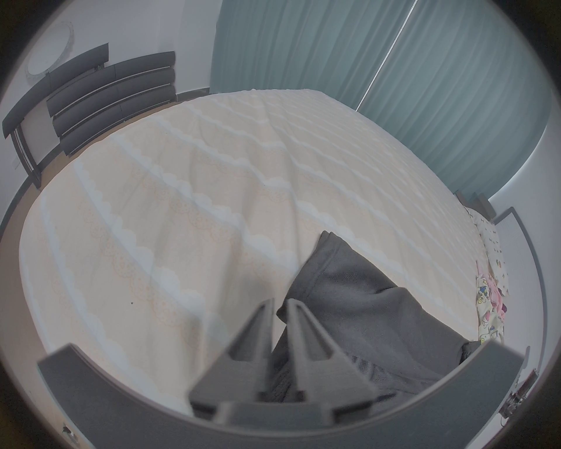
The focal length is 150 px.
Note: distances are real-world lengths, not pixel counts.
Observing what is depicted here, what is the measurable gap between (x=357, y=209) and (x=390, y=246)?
0.239 feet

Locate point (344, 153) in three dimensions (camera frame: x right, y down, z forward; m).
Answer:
(0.141, -0.154, 0.297)

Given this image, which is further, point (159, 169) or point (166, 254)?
point (159, 169)

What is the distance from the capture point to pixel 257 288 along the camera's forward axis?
0.114 m

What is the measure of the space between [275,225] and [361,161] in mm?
285

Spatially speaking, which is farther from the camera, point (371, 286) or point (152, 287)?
point (371, 286)

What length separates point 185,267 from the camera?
0.350 ft

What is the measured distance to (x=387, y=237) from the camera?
194 mm

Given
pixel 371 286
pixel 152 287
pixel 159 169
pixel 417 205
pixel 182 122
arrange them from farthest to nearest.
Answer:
pixel 417 205, pixel 182 122, pixel 159 169, pixel 371 286, pixel 152 287

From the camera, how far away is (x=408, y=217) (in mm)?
248

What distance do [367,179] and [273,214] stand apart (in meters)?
0.222

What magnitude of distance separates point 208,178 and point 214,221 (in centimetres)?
6.1

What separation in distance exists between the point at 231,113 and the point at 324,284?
1.110ft

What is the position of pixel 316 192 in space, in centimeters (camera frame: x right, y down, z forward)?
(4.8, -4.2, 19.5)

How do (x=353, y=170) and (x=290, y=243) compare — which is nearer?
(x=290, y=243)

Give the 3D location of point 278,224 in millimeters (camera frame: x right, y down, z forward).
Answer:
(-1, 0, 150)

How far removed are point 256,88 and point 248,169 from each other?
173.5 cm

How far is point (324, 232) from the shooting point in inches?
6.31

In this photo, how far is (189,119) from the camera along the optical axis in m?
0.216

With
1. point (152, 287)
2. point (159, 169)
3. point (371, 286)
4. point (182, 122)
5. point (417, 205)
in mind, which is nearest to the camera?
point (152, 287)

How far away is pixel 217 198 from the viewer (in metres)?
0.149

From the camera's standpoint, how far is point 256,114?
0.939 feet

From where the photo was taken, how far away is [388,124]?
972mm
